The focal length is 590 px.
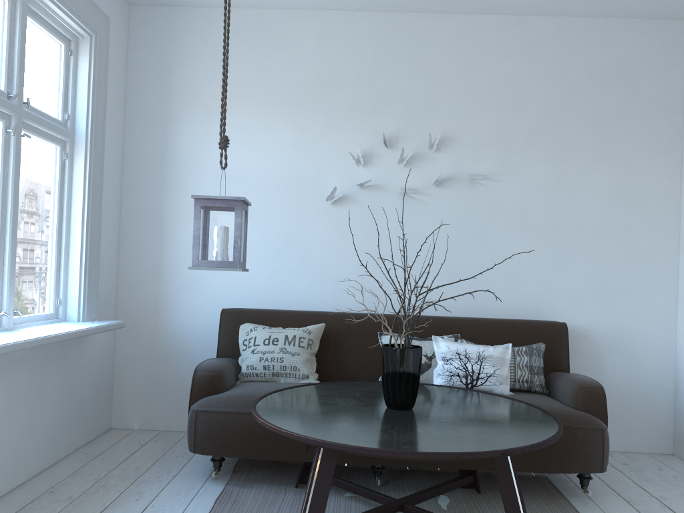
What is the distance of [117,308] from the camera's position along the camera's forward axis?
12.8 ft

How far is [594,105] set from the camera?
3.85m

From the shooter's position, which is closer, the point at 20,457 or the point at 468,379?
the point at 20,457

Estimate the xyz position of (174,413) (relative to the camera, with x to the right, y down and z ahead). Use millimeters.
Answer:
(-1105, 964, 3897)

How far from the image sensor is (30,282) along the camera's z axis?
3022 millimetres

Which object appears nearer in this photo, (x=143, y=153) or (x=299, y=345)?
(x=299, y=345)

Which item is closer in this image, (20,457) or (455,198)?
(20,457)

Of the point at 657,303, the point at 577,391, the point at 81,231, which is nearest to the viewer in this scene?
the point at 577,391

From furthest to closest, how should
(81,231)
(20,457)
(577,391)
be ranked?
(81,231)
(577,391)
(20,457)

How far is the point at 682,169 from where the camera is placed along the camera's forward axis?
3817 millimetres

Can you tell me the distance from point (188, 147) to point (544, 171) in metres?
2.34

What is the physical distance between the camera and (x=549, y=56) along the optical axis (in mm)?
3861

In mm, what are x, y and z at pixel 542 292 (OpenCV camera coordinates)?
(1302, 161, 3841)

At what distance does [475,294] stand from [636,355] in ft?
3.61

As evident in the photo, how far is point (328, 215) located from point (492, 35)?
159 cm

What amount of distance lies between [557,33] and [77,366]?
143 inches

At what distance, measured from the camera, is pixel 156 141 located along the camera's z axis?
3923 millimetres

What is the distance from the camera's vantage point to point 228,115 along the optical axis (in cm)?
391

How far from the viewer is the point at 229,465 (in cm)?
325

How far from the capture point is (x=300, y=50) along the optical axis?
3.91 meters

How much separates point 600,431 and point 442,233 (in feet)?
5.03

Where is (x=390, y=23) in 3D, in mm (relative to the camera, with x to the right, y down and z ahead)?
(318, -1601, 3891)

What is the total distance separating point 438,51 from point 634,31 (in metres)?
1.28
